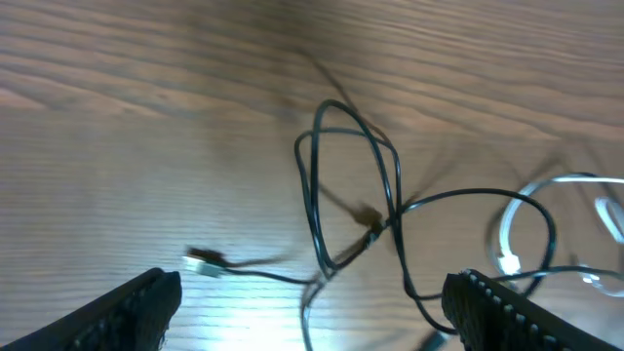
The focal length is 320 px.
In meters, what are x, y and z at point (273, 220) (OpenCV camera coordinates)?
(-0.033, 0.036, 0.256)

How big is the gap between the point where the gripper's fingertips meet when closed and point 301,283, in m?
0.176

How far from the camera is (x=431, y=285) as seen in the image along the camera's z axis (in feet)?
0.957

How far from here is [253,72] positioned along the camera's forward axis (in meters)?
0.249

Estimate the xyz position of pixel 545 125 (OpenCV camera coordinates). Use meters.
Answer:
(0.234, -0.051, 0.318)

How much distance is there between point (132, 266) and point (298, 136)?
160mm

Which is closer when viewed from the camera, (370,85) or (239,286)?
(239,286)

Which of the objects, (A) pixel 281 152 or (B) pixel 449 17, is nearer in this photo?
(A) pixel 281 152

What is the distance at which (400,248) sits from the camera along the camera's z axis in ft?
0.928

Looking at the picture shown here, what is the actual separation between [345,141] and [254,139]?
75mm

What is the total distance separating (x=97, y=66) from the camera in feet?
0.733

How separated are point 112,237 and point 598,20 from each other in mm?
502

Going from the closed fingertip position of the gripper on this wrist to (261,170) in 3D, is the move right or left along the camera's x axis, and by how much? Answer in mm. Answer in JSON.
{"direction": "left", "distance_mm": 41}

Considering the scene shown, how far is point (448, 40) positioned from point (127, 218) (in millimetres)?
310

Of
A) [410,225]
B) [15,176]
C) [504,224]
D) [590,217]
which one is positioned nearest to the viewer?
[15,176]

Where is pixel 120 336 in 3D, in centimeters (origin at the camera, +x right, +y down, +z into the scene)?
(-4.4, 3.7, 7.2)

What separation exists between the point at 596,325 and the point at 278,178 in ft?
1.246

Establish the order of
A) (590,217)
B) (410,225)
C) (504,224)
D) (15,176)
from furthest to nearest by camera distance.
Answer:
(590,217) > (504,224) > (410,225) > (15,176)

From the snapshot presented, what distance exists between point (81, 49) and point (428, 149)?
28.4cm

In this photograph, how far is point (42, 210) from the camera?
0.218m

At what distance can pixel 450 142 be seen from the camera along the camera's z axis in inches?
11.52

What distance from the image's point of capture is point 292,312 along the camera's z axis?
26.1 cm

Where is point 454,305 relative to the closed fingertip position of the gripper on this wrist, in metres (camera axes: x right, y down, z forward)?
(0.044, 0.006, 0.001)

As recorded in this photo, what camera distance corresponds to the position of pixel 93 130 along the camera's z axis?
0.224 metres

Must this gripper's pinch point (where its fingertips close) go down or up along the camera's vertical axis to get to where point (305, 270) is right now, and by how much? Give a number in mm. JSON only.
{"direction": "down", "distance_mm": 45}

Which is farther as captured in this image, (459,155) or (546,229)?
(546,229)

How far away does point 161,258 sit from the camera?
237mm
